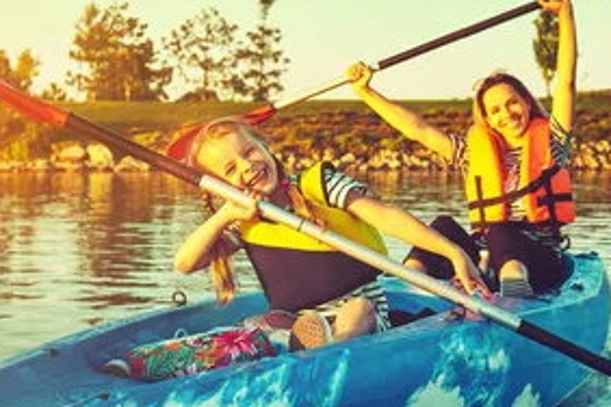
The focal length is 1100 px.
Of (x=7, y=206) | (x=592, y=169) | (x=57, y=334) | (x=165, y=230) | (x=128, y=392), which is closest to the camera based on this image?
(x=128, y=392)

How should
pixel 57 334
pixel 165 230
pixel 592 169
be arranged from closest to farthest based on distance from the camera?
1. pixel 57 334
2. pixel 165 230
3. pixel 592 169

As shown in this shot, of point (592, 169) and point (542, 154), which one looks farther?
point (592, 169)

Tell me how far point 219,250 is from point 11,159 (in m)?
40.8

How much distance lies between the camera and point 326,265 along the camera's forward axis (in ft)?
16.1

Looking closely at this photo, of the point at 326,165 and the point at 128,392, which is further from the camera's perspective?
the point at 326,165

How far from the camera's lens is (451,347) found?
473 centimetres

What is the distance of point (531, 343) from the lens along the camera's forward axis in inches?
209

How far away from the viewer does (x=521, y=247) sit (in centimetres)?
636

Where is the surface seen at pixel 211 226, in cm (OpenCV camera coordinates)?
(-41, 10, 478)

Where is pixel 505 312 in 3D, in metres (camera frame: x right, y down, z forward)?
(0.88, 0.48, 4.81)

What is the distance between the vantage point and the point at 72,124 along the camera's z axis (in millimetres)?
4842

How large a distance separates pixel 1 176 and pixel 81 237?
23.0 m

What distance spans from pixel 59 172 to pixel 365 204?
122ft

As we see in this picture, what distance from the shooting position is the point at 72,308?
9.47 metres

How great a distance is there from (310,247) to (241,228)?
13.3 inches

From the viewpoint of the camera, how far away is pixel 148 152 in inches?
184

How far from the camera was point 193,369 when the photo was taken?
447cm

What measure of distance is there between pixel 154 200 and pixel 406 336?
785 inches

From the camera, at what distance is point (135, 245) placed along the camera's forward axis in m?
14.5

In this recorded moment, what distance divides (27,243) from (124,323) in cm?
993

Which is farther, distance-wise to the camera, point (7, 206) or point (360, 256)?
point (7, 206)

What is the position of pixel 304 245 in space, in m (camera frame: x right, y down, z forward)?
(0.00, 0.19, 4.90)
